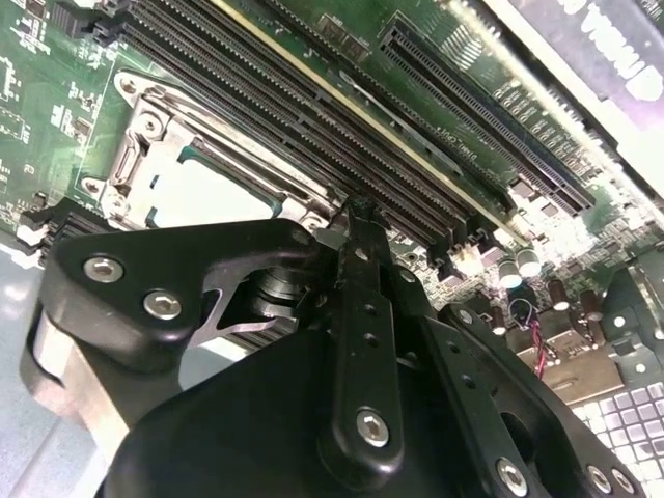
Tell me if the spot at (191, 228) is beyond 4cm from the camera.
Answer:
yes
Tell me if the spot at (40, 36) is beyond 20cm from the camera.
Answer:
no
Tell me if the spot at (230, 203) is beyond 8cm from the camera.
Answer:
yes
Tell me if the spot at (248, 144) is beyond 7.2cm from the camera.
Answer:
yes
